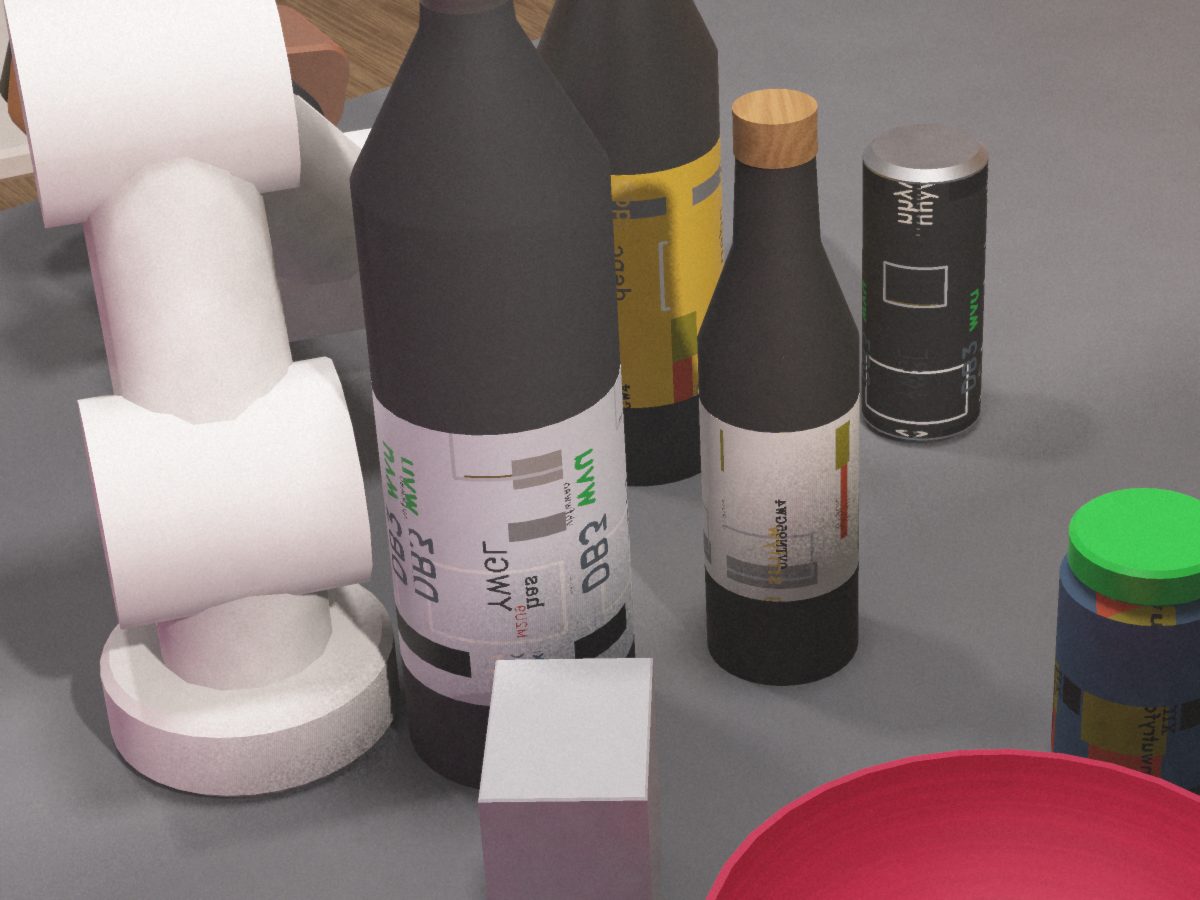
Q1. Give the depth of the bottle @ (779, 417) relative to the camera. Report lengths in cm. Number only.
A1. 95.4

Q2. Work out how far point (158, 445) is from the camera's viewpoint. Report lengths in cm. Number only.
A2. 92.6

Q3. Not the pixel distance, the real one: how far is the bottle @ (779, 417) from the can @ (923, 281) (cm)? Number only.
A3. 18.8

